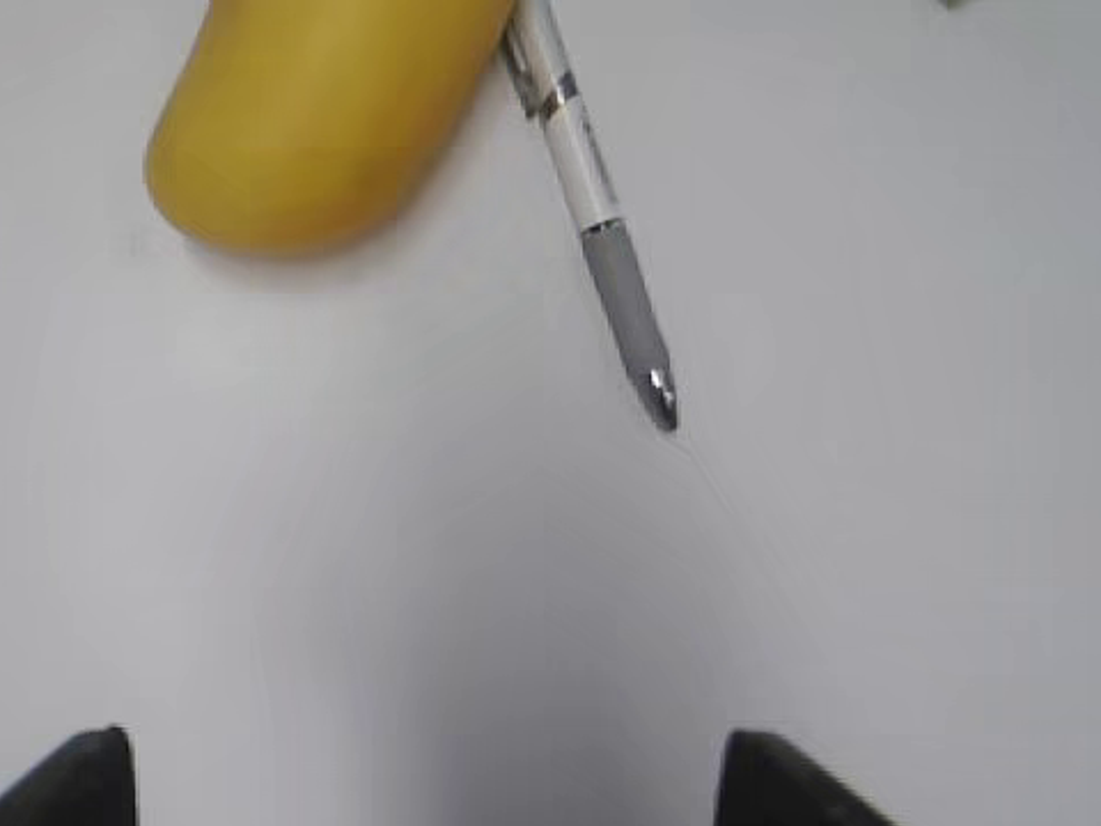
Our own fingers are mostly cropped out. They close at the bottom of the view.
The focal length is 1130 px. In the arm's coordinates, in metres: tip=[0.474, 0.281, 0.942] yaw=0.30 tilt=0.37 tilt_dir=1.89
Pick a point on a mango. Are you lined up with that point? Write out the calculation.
Mango: pixel (308, 118)
Going straight down, the gripper lands at: (413, 636)
Error right in the picture ≈ -0.023 m
Error up in the picture ≈ 0.117 m
Picture right, in the arm's axes = (cos(yaw), sin(yaw)) = (cos(0.30), sin(0.30)) = (0.955, 0.296)
Picture up, in the arm's axes = (-sin(yaw), cos(yaw)) = (-0.296, 0.955)
Move = error right × picture right + error up × picture up = -0.023 × (0.955, 0.296) + 0.117 × (-0.296, 0.955) = (-0.057, 0.105) m
Goal = tip + move = (0.474, 0.281) + (-0.057, 0.105) = (0.417, 0.386) m
Length of the move = √((-0.057)² + 0.105²) = 0.119 m
Lined up (within 0.02 m)? 0.119 ≥ 0.02, so no
